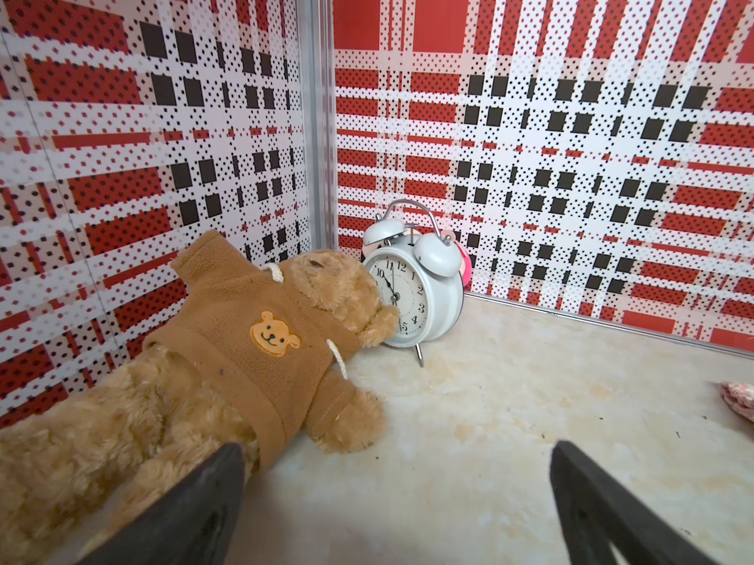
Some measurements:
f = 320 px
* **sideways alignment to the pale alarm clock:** 0.02 m right
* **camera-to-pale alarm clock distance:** 0.31 m
